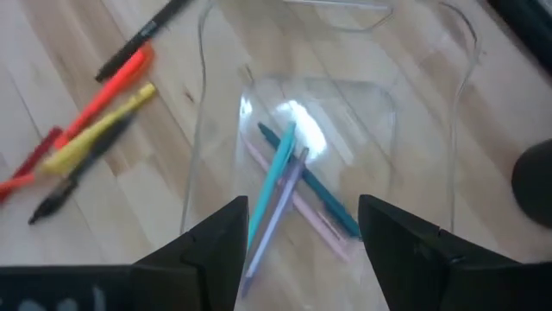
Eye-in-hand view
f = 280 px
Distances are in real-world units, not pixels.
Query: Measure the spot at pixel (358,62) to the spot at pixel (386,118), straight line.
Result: I'd say 0.062 m.
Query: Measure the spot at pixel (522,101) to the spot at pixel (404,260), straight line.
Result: I'd say 0.285 m.
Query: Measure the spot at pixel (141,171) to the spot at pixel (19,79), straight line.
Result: I'd say 0.167 m.
